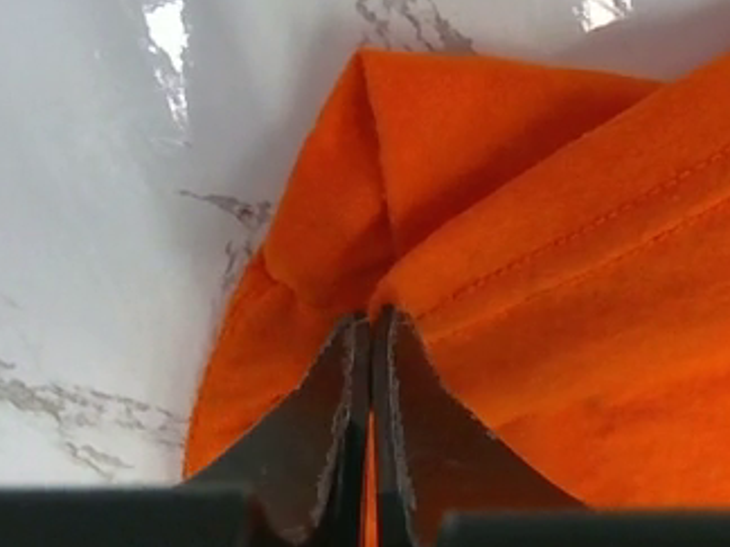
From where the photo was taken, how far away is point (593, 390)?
0.158m

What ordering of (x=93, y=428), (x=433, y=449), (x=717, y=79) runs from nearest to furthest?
(x=433, y=449) < (x=717, y=79) < (x=93, y=428)

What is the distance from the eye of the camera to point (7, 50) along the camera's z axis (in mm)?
140

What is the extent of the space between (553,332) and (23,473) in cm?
11.0

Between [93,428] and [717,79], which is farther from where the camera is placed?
[93,428]

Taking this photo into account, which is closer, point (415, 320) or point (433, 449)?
point (433, 449)

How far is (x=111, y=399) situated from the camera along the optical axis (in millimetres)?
175

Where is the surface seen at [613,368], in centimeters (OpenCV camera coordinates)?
(4.3, 1.6, 15.2)

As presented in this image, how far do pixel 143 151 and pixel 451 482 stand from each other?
9.3 centimetres

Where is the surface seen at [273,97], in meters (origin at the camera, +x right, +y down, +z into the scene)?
(-0.015, -0.030, 0.147)

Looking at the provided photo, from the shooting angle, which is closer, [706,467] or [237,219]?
[237,219]

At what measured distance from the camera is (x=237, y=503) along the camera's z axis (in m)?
0.035

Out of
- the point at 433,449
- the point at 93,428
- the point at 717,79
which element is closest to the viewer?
the point at 433,449

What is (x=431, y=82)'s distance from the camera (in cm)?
14.3

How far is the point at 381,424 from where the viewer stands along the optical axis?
0.099 meters

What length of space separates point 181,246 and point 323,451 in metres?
0.080

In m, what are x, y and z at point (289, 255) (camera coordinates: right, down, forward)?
(-0.013, -0.003, 0.156)

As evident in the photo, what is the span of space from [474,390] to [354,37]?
0.065 metres

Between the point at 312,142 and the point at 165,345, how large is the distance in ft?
0.166

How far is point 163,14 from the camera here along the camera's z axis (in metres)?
0.139

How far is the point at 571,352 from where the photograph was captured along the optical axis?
0.497 feet

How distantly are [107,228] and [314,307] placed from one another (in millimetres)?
39

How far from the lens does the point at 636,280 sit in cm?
14.6
